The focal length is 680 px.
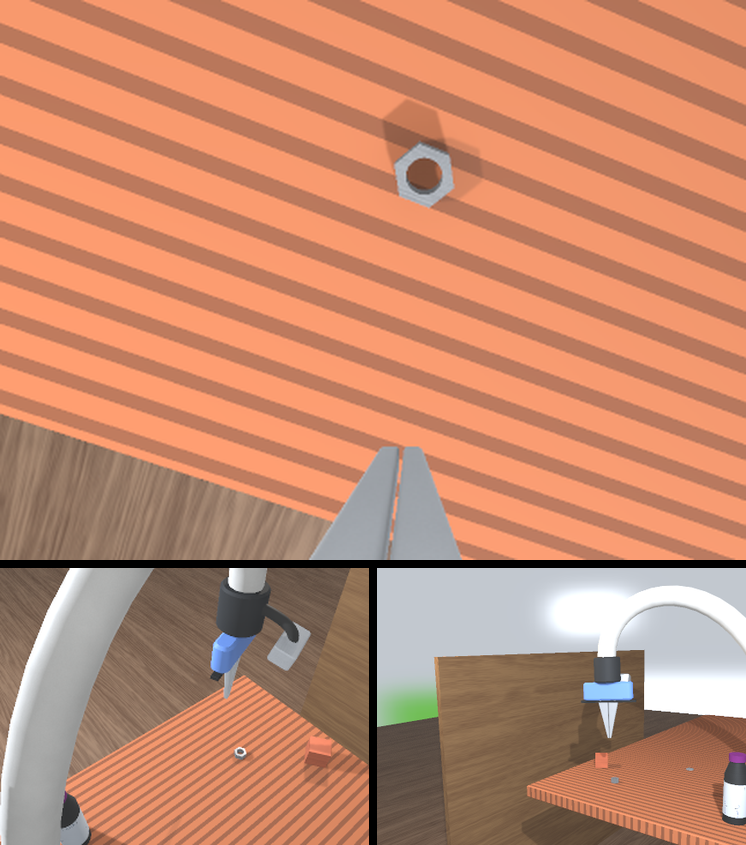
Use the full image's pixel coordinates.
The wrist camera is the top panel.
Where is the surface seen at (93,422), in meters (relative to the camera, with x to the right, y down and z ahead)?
(-0.112, 0.057, 0.283)

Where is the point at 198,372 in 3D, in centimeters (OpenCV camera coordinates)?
(-6.8, 3.6, 27.3)

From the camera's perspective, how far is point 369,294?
0.259 metres

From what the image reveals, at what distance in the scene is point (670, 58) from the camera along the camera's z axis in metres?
0.227

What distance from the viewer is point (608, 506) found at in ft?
0.914

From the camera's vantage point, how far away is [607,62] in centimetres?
22.9

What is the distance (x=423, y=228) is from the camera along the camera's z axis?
250 millimetres

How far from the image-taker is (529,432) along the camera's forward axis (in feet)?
0.890

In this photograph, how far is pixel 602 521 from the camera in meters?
0.281

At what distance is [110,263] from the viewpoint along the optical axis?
10.34 inches
